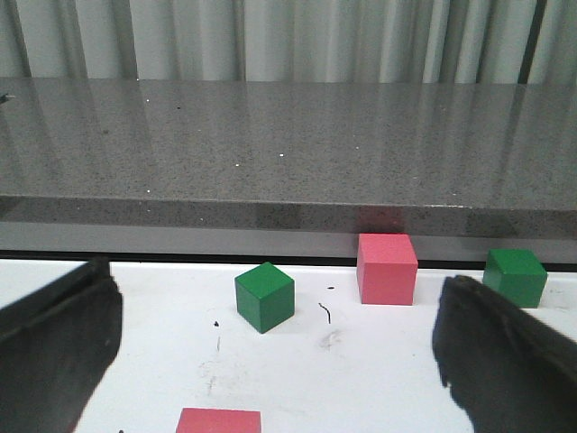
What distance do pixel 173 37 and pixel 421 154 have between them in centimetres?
72.6

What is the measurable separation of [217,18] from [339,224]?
71.2 cm

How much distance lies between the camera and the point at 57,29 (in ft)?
3.678

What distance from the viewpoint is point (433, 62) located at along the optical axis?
106.3cm

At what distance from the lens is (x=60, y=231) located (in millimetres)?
588

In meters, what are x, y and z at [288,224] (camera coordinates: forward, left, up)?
(0.561, 0.002, -0.035)

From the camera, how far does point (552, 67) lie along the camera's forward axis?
1061mm

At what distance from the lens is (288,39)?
1.088 meters

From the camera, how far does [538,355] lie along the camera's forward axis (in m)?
0.070

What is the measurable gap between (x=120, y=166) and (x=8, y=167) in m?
0.160

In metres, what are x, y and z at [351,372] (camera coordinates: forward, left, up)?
(0.435, -0.061, -0.172)

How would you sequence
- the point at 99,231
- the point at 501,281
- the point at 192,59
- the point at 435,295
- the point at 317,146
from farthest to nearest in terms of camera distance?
the point at 192,59 > the point at 317,146 > the point at 99,231 > the point at 435,295 > the point at 501,281

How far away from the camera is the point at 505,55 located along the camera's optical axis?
3.426 ft

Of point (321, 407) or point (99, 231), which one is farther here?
point (99, 231)

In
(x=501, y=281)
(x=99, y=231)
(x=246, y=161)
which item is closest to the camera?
(x=501, y=281)

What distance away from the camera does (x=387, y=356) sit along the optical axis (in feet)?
1.482

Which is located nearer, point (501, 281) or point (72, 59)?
point (501, 281)

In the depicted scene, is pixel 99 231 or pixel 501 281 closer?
pixel 501 281

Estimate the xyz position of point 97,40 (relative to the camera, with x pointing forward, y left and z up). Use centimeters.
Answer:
(110.2, 47.3, 38.6)

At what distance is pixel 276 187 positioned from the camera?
0.583 m

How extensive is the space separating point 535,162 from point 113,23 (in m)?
0.984

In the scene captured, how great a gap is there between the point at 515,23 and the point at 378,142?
549 millimetres

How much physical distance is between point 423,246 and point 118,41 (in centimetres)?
94.1
